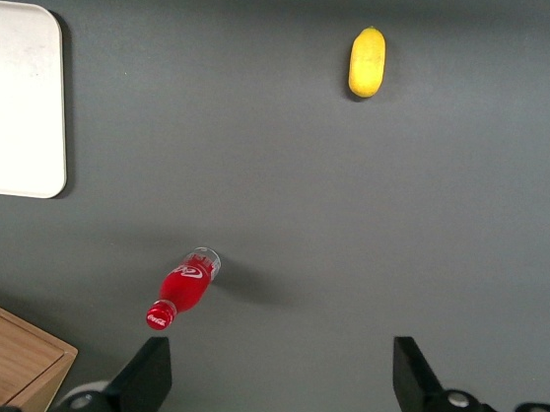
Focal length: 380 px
> Planning a pinch grasp: is the yellow lemon narrower than the 2 centimeters finger gap?
No
> Can you estimate how far the yellow lemon @ (367, 62) is from the red bottle @ (183, 288)? Reply in plain English.
About 37.2 centimeters.
> longest dimension the yellow lemon
Reply in plain English.
It measures roughly 9.2 centimeters.
> Say the depth of the white tray. Reply in plain English.
Somewhere near 57.0 centimeters.
